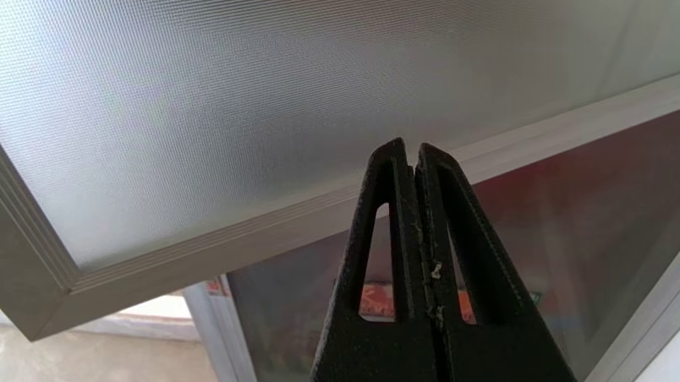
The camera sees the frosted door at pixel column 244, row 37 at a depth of 22.9 centimeters.
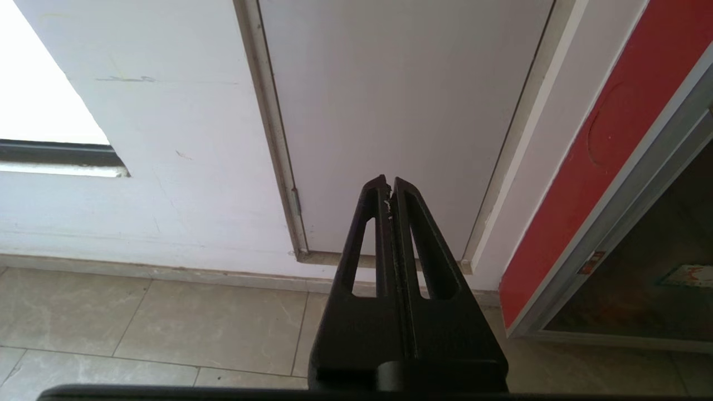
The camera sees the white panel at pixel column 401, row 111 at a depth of 79.1 centimeters.
